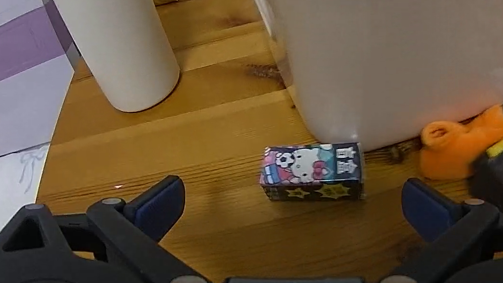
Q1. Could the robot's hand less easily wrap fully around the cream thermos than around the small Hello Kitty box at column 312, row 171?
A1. yes

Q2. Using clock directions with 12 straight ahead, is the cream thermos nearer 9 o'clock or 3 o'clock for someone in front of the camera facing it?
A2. 3 o'clock

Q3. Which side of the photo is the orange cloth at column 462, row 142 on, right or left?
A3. right

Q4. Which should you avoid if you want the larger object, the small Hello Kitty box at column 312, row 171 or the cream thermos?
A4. the small Hello Kitty box

